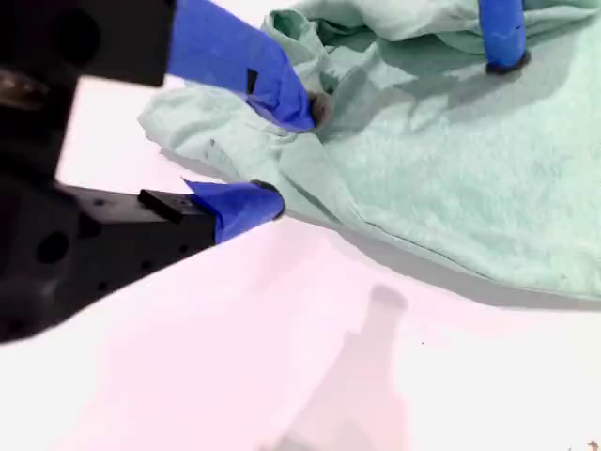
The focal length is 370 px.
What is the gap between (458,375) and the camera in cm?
12.1

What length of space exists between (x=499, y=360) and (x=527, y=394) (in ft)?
0.038

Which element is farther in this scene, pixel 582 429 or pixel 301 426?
pixel 301 426

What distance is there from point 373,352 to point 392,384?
1.3 cm

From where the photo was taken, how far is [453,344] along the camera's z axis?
0.126 metres

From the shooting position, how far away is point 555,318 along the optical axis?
0.111m

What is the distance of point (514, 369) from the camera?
0.371 feet

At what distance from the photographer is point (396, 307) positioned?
0.142 metres

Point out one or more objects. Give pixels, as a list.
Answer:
- t-shirt [451, 197]
- white table [283, 357]

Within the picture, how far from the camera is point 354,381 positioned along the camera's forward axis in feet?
0.466

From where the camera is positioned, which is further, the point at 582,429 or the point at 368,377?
the point at 368,377

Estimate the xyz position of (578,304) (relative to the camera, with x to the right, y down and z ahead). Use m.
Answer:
(0.082, 0.022, 0.109)

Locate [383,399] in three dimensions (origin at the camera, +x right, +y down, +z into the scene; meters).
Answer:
(0.029, 0.061, 0.133)

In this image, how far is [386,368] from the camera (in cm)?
13.6

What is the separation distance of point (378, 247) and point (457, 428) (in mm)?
71

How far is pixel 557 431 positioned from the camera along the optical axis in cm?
10.2
